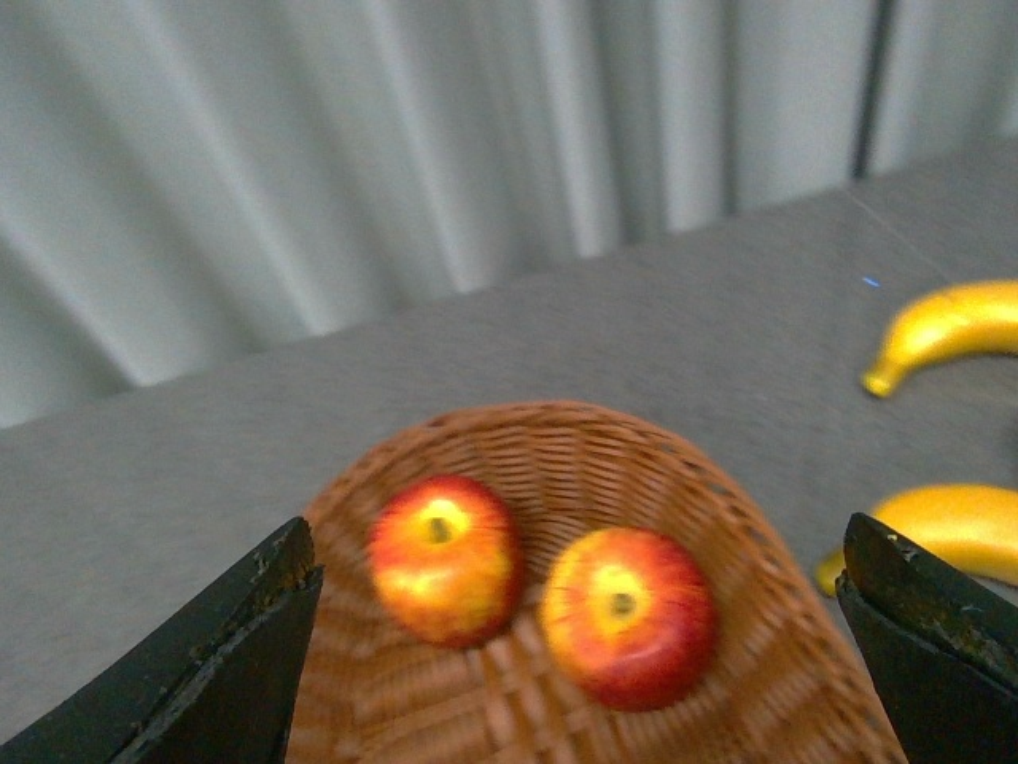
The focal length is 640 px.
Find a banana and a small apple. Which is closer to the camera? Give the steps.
Banana: at (963, 319), depth ~ 36.3 cm
Small apple: at (627, 613), depth ~ 23.9 cm
Compare the depths: 23.9 < 36.3
Closer: small apple
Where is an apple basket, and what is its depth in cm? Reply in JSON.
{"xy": [786, 693], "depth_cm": 23.3}
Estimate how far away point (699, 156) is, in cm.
50.4
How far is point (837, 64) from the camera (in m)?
0.465
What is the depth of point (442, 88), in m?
0.446
